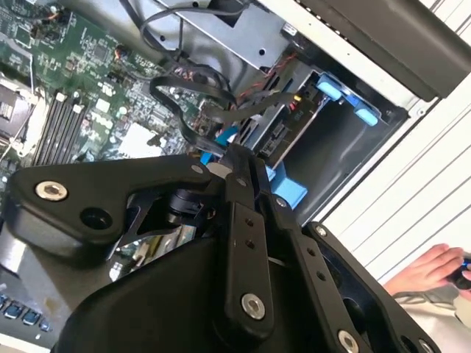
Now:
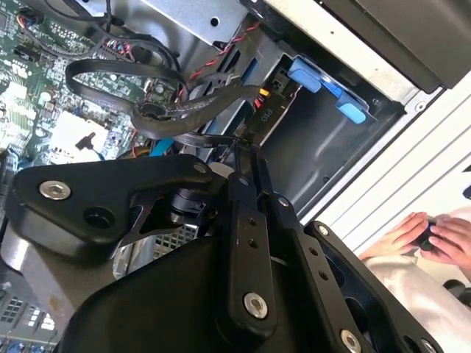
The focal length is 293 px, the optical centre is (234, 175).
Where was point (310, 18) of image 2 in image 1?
[332, 44]
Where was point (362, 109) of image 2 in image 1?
[375, 115]
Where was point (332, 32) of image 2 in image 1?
[348, 54]
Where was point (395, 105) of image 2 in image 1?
[401, 111]
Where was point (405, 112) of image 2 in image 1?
[409, 117]
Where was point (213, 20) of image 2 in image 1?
[260, 50]
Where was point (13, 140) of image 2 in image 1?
[92, 145]
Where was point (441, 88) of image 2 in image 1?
[437, 98]
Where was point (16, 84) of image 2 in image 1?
[103, 100]
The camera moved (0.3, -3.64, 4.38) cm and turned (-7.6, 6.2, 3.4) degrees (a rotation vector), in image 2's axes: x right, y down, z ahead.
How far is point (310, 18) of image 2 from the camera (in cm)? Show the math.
Match in image 1: (332, 44)
Lens distortion: small
Without the rotation = (332, 44) rotated by (7.6, -6.2, -3.4) degrees = (294, -6)
Disparity in y = -6 - 18 = -24 px
Pixels from centre = -6 - 175 = -181 px
Depth = (focal length · move down - pixels from centre · move ahead) / disparity = (293 · (-3.64) - (-181) · 4.38) / (-24) = (-1066.52 - (-792.78)) / (-24) = -273.74 / (-24) = 11.4 cm
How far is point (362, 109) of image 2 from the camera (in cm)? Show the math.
Match in image 1: (375, 115)
Lens distortion: small
Without the rotation = (375, 115) rotated by (7.6, -6.2, -3.4) degrees = (337, 69)
Disparity in y = 69 - 109 = -40 px
Pixels from centre = 69 - 175 = -106 px
Depth = (focal length · move down - pixels from centre · move ahead) / disparity = (293 · (-3.64) - (-106) · 4.38) / (-40) = (-1066.52 - (-464.28)) / (-40) = -602.24 / (-40) = 15.1 cm
